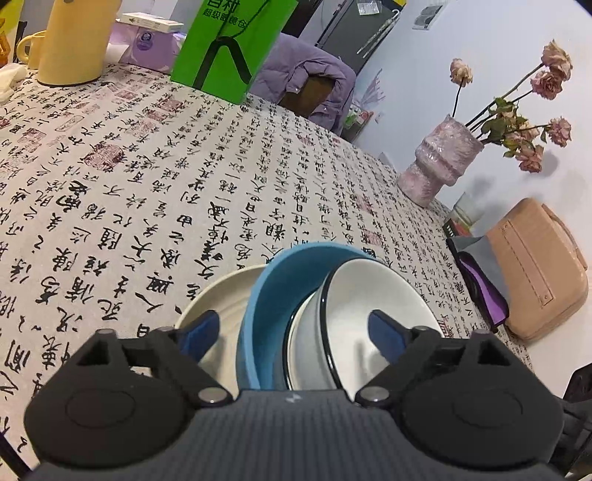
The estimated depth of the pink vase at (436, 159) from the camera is 592 millimeters.
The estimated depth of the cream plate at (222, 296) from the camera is 185 millimeters.
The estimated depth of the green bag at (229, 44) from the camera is 442 millimeters.
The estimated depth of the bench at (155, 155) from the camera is 301 millimeters.
